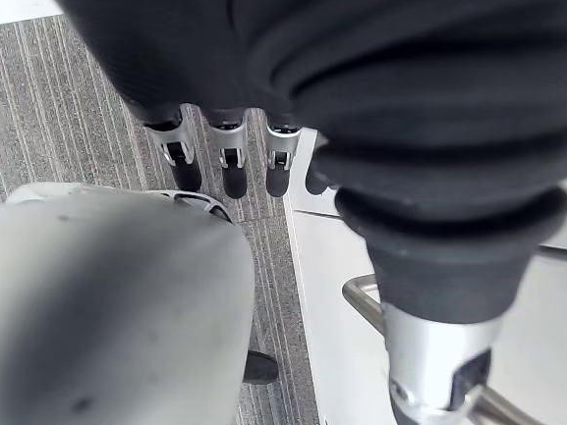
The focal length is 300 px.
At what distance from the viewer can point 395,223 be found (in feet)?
0.17

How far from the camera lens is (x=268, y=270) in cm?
66.2

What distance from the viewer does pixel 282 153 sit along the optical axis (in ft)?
0.54

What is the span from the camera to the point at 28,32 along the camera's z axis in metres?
0.56

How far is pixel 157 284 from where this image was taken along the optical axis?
12.2 cm

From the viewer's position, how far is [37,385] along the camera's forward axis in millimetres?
79

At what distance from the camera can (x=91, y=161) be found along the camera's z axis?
60.3cm

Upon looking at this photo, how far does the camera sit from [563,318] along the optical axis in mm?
105

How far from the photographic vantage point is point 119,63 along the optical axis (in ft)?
0.21

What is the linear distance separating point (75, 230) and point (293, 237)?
542 millimetres

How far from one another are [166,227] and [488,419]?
0.14m

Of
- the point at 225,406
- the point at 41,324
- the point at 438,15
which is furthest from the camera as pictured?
the point at 225,406

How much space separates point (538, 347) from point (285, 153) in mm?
145

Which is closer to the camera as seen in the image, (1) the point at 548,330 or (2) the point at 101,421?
(2) the point at 101,421

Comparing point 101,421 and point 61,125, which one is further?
point 61,125

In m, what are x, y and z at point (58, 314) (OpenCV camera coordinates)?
(-0.071, 0.032, 0.096)

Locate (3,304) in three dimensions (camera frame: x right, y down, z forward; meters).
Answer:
(-0.085, 0.028, 0.094)

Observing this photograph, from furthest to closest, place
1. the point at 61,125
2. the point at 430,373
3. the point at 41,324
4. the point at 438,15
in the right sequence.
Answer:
the point at 61,125 → the point at 41,324 → the point at 430,373 → the point at 438,15

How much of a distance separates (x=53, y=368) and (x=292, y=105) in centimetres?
9.5

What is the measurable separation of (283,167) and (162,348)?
12.1 centimetres

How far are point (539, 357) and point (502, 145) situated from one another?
13.1cm

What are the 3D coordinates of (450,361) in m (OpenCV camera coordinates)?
(0.034, 0.030, 0.058)

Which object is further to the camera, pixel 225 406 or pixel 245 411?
pixel 245 411
